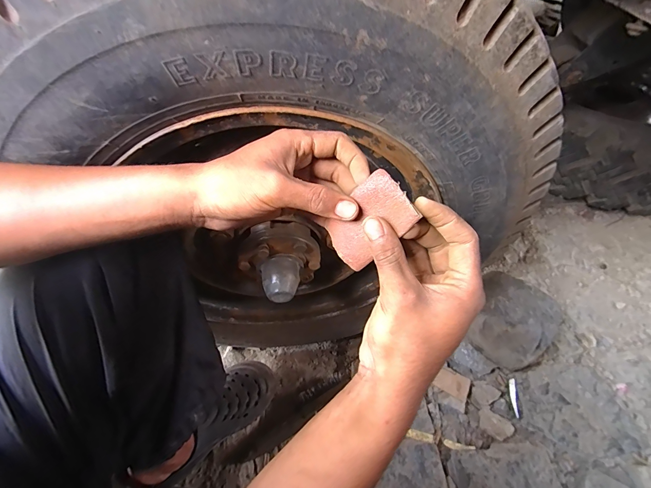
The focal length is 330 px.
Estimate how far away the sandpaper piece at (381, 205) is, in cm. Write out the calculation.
Endpoints: (333, 248), (403, 191)
Physical size ≈ 7.0 cm
Size in the image = √((403 − 333)² + (248 − 191)²) = 90 px
Distance from the camera = focal length × physical size / size in the image = 330 × 7.0 / 90 = 25.7 cm
